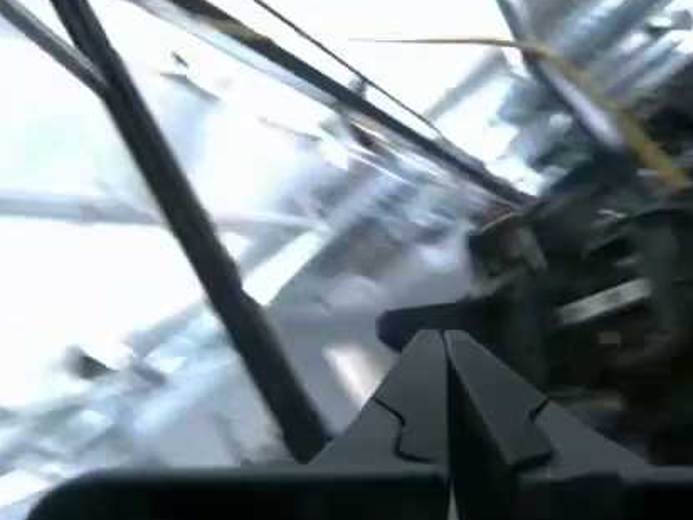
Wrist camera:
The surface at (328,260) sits 3.1 meters from the camera.
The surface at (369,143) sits 2.5 meters from the camera.
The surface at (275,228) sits 2.8 meters from the camera.
